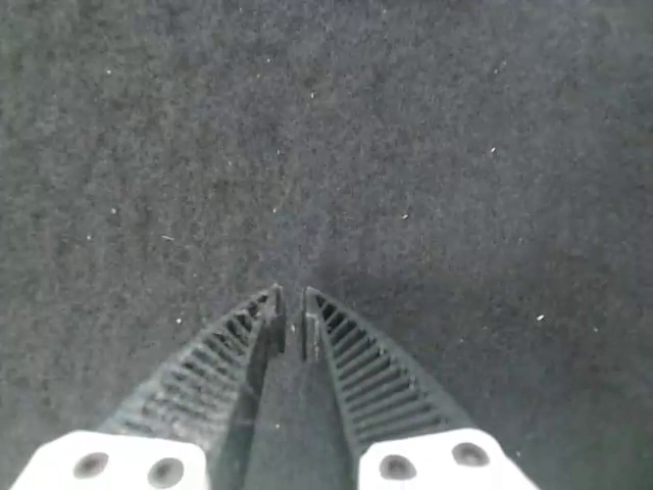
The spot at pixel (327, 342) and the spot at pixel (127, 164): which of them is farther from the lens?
The spot at pixel (127, 164)
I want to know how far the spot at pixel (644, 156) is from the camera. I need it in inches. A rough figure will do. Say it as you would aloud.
Five inches
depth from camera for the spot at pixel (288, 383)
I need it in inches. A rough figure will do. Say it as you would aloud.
Five inches
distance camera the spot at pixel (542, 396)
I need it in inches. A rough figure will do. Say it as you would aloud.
Five inches
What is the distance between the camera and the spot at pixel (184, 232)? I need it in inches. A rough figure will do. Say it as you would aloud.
Five inches
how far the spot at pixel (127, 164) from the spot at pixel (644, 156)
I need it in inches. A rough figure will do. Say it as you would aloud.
Six inches
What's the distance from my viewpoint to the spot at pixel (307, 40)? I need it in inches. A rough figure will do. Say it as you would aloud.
Five inches
